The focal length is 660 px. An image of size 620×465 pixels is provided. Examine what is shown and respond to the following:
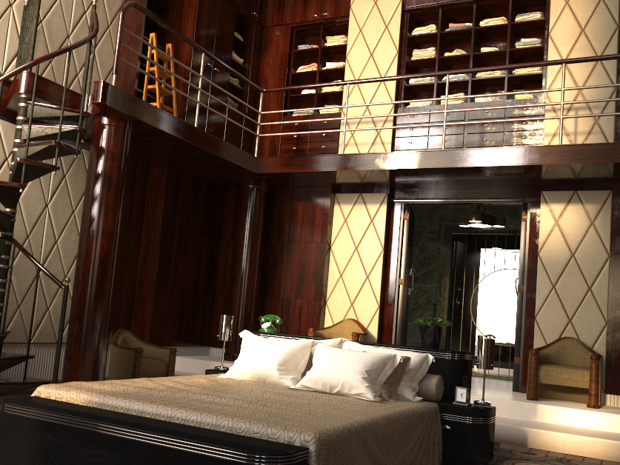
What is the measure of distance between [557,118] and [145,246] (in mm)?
4036

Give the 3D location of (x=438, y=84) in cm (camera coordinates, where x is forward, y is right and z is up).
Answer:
(695, 135, 155)

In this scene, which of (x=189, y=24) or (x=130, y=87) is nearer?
(x=130, y=87)

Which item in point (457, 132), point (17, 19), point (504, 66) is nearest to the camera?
point (17, 19)

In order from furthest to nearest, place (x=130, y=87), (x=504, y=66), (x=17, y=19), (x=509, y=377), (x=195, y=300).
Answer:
1. (x=509, y=377)
2. (x=195, y=300)
3. (x=130, y=87)
4. (x=504, y=66)
5. (x=17, y=19)

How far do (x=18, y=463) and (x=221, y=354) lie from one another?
4.72m

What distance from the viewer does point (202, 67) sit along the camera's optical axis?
5.91 metres

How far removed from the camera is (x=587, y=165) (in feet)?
17.5

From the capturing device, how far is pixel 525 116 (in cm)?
638

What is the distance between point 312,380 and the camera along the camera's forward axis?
142 inches

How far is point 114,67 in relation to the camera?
16.1ft

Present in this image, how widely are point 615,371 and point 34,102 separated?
500 cm

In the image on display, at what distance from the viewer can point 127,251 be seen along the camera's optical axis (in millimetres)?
6486

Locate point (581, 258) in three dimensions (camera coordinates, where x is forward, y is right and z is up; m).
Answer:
(5.89, 2.42, -0.24)

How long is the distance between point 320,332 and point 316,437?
13.9 feet

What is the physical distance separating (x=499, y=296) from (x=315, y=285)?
99.5 inches

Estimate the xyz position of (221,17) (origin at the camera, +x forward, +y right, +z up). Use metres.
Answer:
(7.16, -0.96, 2.33)

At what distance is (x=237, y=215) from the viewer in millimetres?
7475

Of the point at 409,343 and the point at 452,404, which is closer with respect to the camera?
the point at 452,404

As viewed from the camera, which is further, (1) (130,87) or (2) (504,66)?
(1) (130,87)

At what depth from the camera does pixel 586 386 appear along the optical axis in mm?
5299

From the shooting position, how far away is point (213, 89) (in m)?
7.04

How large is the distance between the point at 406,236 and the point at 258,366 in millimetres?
3387
